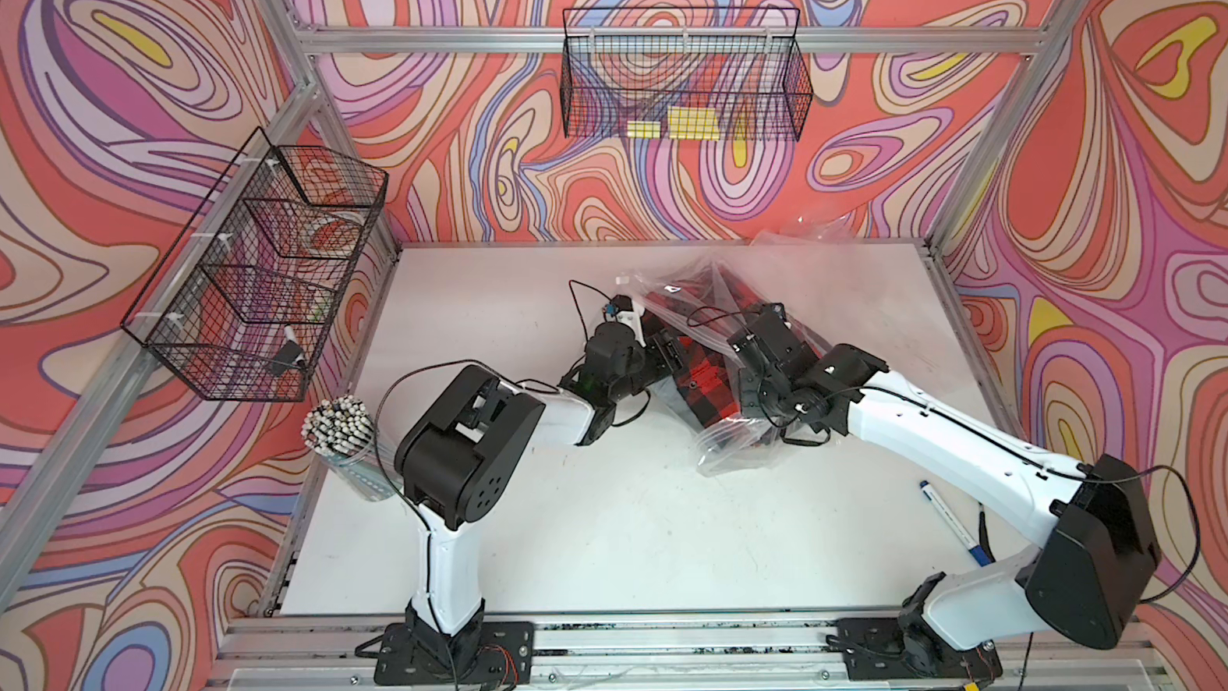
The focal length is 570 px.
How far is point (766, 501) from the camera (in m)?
0.877
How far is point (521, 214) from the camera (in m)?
1.210
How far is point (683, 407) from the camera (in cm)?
92.4
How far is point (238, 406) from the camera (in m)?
0.805
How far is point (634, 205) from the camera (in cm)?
120.3
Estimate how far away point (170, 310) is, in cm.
63.7
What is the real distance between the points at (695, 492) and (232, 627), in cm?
66.4
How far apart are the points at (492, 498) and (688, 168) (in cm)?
78.5
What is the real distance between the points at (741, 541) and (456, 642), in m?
0.414
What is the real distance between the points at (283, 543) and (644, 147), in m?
0.903
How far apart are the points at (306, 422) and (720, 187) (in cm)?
83.4
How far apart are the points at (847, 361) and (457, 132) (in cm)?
82.7
